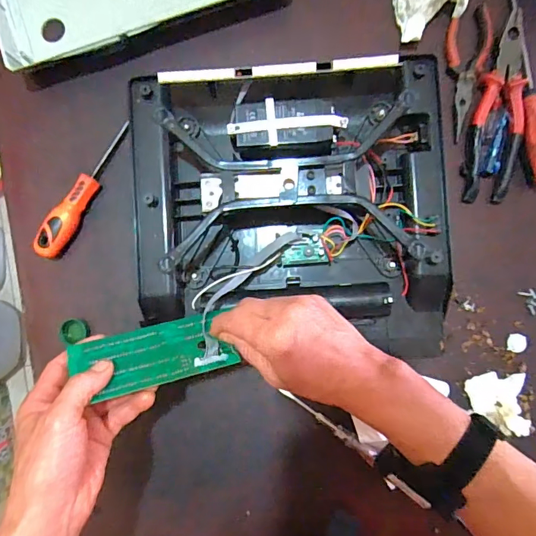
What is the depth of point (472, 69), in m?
0.500
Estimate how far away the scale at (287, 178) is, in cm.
48.0
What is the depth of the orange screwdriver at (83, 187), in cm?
51.0
